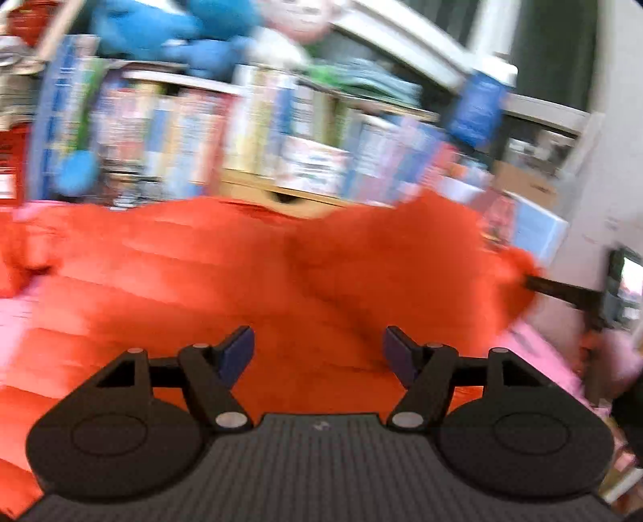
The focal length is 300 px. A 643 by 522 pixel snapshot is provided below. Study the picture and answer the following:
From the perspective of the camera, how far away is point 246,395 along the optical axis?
0.645 ft

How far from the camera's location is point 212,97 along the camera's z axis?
43.8cm

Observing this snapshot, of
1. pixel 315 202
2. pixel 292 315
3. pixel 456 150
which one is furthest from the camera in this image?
pixel 456 150

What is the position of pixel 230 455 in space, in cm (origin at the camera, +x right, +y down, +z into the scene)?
(-1.8, 3.8, 4.8)

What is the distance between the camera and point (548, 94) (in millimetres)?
605

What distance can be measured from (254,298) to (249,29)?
46.1 centimetres

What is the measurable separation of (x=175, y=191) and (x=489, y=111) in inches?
29.22

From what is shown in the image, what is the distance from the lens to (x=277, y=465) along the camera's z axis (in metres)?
0.046

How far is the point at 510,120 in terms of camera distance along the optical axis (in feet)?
2.267

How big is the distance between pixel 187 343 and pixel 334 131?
1.723 ft

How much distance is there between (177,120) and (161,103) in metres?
0.046

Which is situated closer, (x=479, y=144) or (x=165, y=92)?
(x=165, y=92)

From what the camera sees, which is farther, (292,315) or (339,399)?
(292,315)

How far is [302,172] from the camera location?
0.538m

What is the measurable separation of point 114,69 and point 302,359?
0.513 m

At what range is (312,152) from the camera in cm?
52.7

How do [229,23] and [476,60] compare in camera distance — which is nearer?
[229,23]

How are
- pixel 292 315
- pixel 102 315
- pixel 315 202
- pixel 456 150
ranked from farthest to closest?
pixel 456 150 → pixel 315 202 → pixel 292 315 → pixel 102 315

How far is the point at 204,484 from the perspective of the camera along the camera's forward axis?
0.129 ft

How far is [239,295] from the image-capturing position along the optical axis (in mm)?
272

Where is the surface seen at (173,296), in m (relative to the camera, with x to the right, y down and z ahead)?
(-0.129, 0.032, 0.240)

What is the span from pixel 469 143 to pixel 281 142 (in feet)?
1.533

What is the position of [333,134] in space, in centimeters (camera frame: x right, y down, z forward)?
(2.7, -26.6, 59.6)
